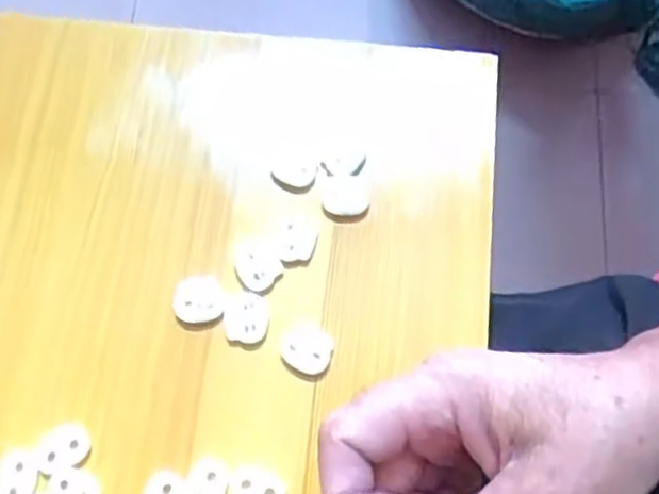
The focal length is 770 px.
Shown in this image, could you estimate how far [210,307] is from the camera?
0.349 meters

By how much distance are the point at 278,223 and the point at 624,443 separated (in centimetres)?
18.1

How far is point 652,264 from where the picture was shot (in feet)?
3.328

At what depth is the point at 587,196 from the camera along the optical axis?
3.234ft

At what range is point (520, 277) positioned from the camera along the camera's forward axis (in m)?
1.039

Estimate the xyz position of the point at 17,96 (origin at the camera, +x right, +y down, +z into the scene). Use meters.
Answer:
(-0.151, -0.073, 0.376)

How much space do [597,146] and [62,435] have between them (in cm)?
79.2

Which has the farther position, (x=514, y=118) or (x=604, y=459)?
(x=514, y=118)

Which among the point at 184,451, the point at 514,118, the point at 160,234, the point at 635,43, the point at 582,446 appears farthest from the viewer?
the point at 635,43

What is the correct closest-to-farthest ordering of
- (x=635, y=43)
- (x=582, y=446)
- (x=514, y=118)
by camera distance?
(x=582, y=446)
(x=514, y=118)
(x=635, y=43)

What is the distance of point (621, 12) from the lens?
3.194 ft

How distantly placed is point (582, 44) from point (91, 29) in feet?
2.711

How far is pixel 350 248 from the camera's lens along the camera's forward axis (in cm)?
36.2

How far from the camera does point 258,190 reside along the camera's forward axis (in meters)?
0.371

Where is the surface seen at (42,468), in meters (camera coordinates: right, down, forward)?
(-0.121, 0.093, 0.326)

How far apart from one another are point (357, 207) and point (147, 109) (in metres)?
0.115

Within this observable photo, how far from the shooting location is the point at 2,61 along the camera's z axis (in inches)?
15.07

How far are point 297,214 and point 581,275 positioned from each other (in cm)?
75.2

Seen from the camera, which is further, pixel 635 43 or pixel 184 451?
pixel 635 43

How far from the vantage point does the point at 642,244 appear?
3.308ft

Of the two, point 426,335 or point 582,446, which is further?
point 426,335

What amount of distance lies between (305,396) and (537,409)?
0.372 feet

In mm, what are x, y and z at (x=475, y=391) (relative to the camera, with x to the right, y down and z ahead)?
(50, 49, 261)
